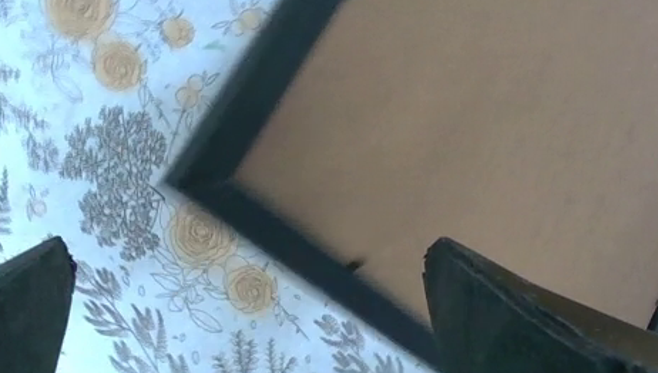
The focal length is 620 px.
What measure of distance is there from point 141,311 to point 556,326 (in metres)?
0.276

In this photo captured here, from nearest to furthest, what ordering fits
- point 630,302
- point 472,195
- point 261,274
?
point 472,195, point 261,274, point 630,302

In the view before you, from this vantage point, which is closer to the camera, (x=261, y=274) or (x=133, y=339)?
(x=133, y=339)

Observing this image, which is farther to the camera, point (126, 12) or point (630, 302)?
point (630, 302)

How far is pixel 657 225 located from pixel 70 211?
1.142 feet

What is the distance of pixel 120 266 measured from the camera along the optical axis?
0.329 m

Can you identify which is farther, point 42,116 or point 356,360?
point 356,360

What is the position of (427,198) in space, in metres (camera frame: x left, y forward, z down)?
(-0.047, 0.308, 0.006)

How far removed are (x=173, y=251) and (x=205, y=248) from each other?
1.8cm

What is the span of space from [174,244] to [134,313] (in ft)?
0.144

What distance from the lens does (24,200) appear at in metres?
0.317

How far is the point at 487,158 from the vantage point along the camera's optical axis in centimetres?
32.4

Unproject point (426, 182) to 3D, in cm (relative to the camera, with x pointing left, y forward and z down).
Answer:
(-4.6, 30.6, -0.2)

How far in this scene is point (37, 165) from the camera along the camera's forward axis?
1.049 ft

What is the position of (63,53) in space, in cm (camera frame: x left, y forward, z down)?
(14.9, 32.8, -7.5)

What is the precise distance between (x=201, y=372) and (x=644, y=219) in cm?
27.5

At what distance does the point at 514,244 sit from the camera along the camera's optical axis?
1.100ft

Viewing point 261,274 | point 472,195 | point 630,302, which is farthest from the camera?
point 630,302

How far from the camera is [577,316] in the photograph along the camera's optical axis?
0.101 m

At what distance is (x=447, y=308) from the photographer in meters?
0.136

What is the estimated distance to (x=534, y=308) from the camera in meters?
0.103

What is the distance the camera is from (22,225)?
0.315 meters

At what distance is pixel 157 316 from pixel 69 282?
0.200 m
